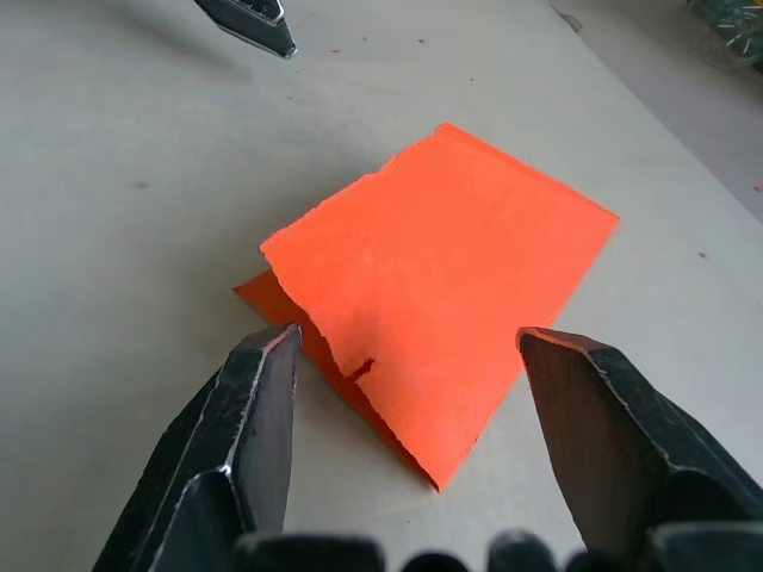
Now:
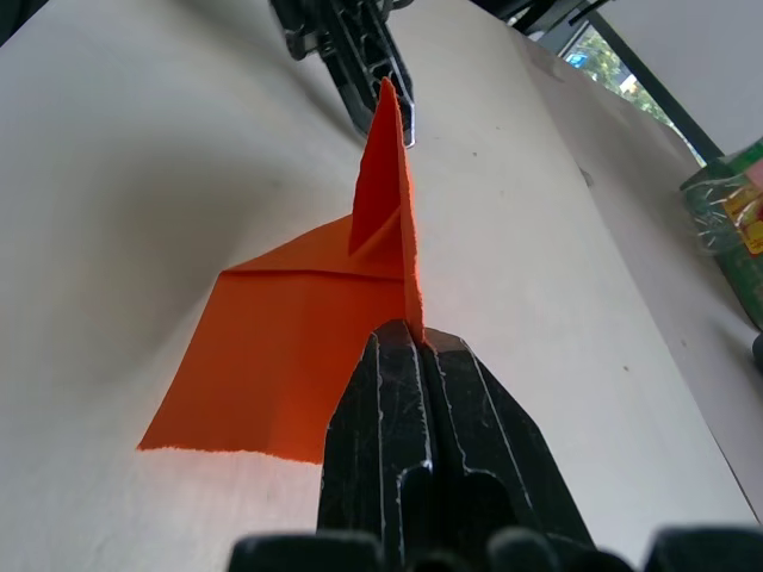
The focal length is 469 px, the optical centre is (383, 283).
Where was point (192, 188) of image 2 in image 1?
[3, 241]
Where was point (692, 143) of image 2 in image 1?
out of view
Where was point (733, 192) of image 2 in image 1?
out of view
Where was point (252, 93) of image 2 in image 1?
[72, 62]
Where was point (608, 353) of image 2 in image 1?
[674, 242]
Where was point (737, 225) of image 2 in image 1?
out of view
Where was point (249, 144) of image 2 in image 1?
[86, 139]
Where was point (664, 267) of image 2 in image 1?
[700, 100]
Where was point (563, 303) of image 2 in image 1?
[596, 197]
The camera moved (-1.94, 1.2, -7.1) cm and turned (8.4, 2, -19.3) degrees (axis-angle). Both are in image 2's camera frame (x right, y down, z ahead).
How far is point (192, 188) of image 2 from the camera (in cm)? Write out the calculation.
Match in image 1: (3, 241)
Lens distortion: too large to triangulate
Estimated depth ≈ 19.1 cm
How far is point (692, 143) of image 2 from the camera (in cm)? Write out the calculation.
Match in image 1: out of view, so can't triangulate
Estimated depth ≈ 69.9 cm
